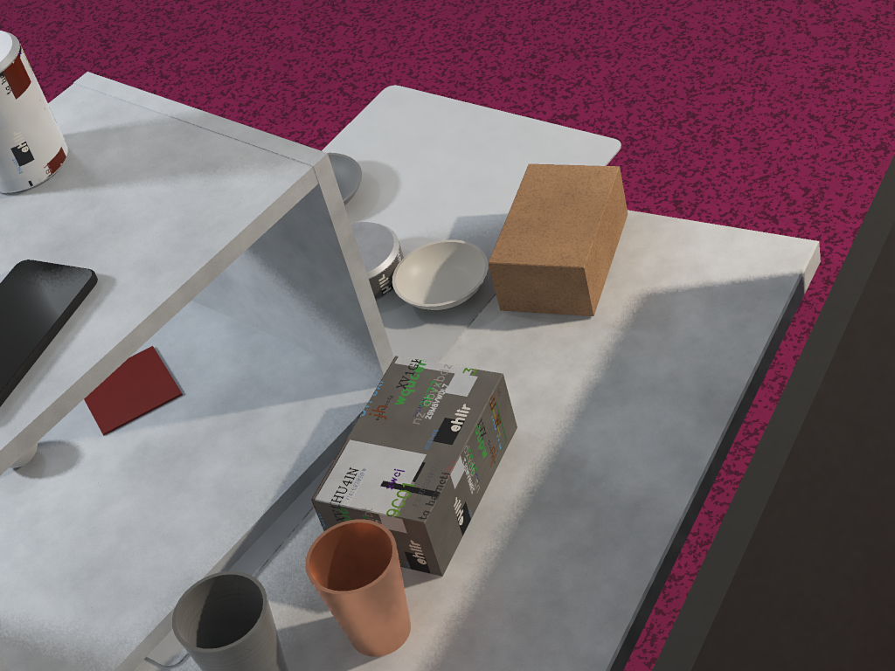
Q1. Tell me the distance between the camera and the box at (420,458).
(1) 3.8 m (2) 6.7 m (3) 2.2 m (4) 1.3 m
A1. 4

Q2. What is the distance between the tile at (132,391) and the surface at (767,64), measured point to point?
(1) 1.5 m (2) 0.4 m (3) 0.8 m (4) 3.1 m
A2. 1

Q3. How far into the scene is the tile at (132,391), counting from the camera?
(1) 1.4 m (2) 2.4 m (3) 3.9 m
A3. 1

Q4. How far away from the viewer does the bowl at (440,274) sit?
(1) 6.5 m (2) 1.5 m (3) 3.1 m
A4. 2

